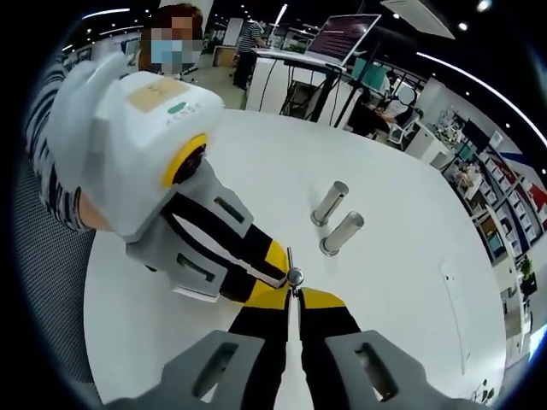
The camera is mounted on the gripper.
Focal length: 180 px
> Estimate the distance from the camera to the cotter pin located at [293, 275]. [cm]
12.1
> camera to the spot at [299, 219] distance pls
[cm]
23.7
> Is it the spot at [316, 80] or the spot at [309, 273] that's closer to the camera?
spot at [309, 273]
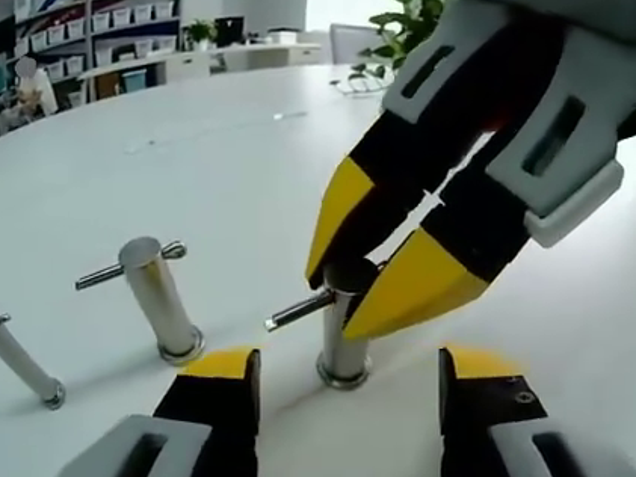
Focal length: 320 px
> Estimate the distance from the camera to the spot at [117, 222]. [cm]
24.0
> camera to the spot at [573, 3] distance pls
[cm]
4.7
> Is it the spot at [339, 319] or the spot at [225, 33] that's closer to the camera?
spot at [339, 319]
